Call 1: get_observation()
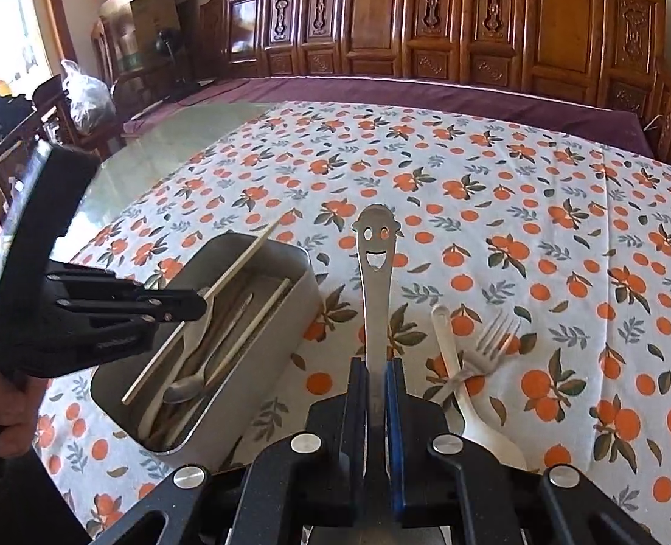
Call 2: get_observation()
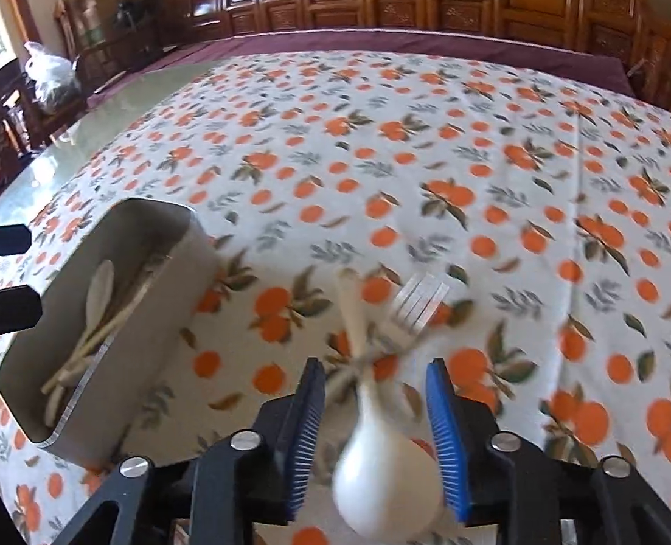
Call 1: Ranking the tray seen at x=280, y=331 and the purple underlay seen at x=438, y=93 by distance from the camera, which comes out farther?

The purple underlay.

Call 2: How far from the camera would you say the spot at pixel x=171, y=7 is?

57.8 inches.

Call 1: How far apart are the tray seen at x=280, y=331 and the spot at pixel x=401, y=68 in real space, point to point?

50.5 inches.

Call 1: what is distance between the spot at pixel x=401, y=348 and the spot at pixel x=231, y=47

74.9 inches.

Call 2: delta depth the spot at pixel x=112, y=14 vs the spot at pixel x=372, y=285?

40.8 inches.

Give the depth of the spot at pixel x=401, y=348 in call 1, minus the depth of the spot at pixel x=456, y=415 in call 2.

8.4 inches.

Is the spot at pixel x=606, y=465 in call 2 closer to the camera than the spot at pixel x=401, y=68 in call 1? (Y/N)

Y.

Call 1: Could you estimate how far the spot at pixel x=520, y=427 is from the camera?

9.0 inches.

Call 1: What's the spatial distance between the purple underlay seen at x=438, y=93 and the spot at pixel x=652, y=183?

30.9 inches.

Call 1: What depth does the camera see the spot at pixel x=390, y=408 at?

3.7 inches.

